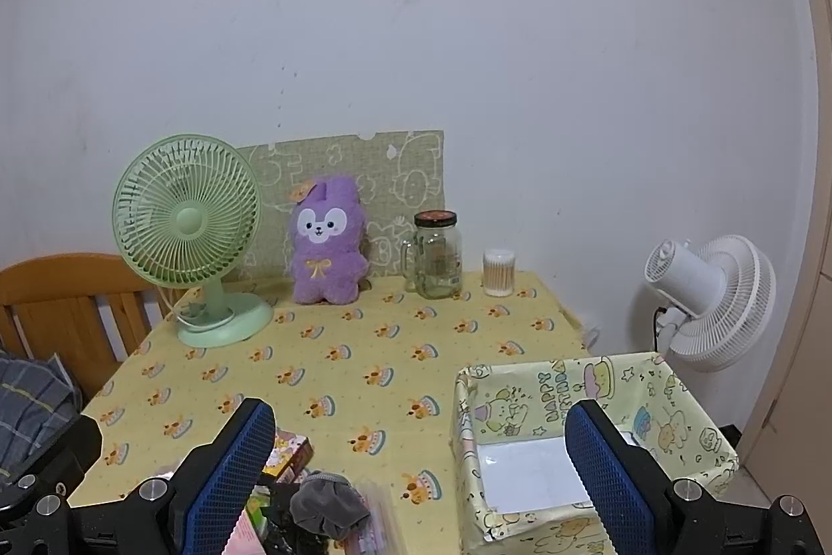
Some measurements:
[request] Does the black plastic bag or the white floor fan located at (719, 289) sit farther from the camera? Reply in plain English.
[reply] Comparing the black plastic bag with the white floor fan located at (719, 289), the object at greater depth is the white floor fan.
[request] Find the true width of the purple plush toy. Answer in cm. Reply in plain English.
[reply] The breadth of the purple plush toy is about 12.0 centimeters.
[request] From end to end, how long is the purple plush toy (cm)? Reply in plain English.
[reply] End to end, the purple plush toy spans about 22.3 centimeters.
